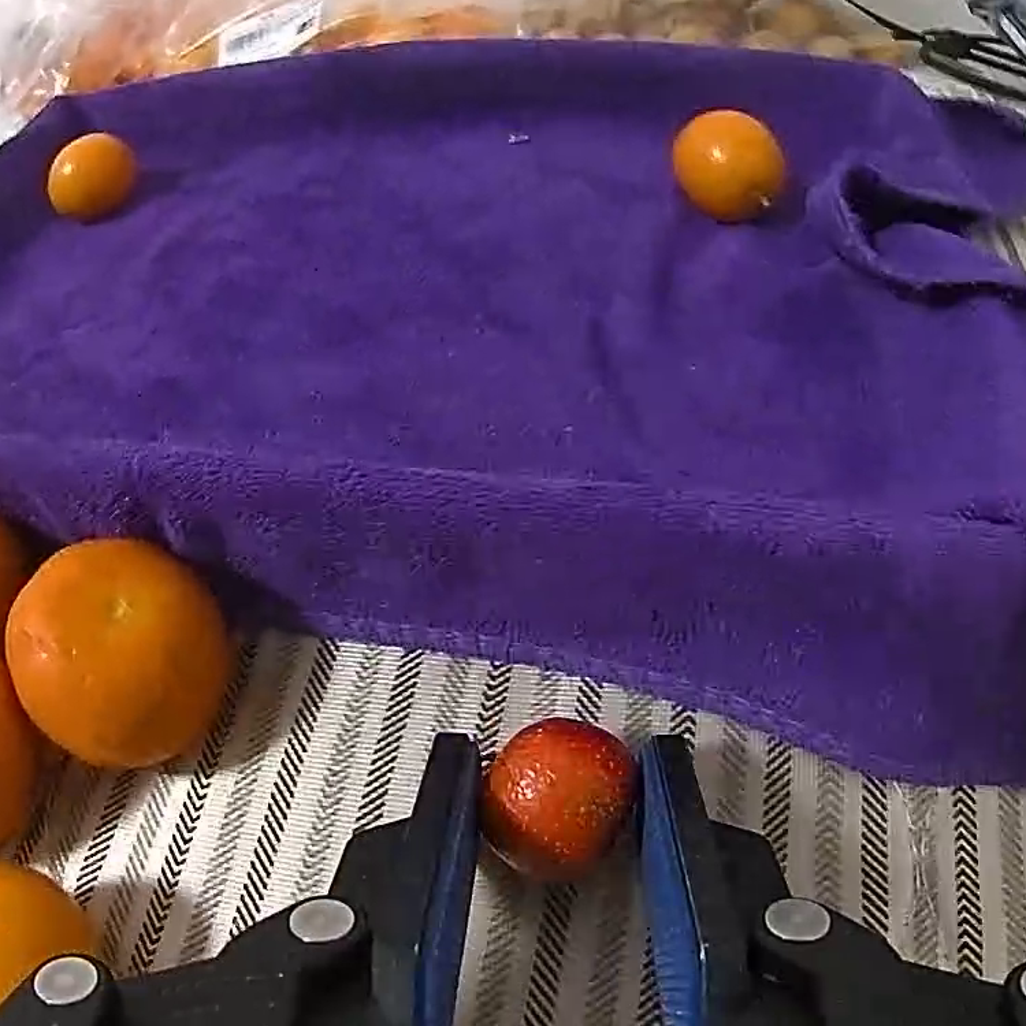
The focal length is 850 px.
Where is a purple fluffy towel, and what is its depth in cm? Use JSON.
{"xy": [475, 379], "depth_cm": 18.3}
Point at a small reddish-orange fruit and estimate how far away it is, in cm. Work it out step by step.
Pixel: (556, 798)
Endpoints: (536, 878), (575, 720)
Size in the image = √((575 - 536)² + (878 - 720)²) = 163 px
Physical size ≈ 2.2 cm
Distance = focal length × physical size / size in the image = 850 × 2.2 / 163 = 11.5 cm
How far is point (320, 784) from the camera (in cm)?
13.1
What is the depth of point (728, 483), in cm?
15.8
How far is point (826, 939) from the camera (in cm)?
7.4
